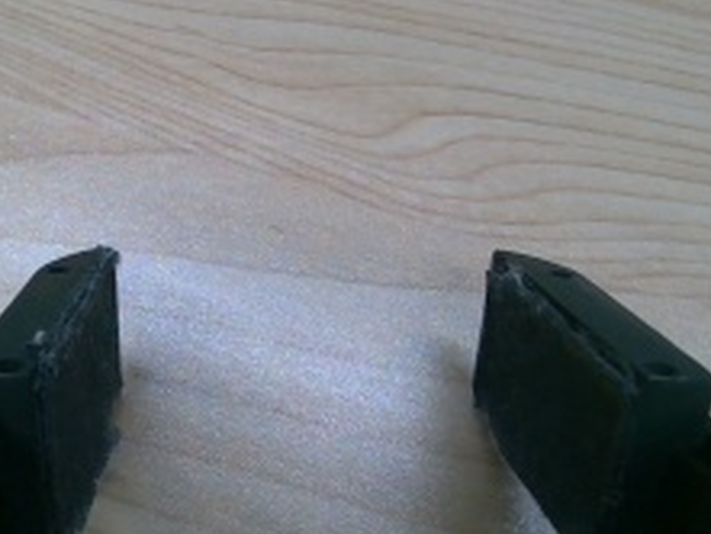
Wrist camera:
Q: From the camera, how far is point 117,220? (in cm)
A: 11.8 cm
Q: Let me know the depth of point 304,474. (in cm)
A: 10.1 cm
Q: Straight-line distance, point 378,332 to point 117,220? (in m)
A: 0.049 m
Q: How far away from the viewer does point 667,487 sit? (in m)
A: 0.073 m
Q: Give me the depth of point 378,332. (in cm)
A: 11.5 cm
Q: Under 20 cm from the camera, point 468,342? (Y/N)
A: Y
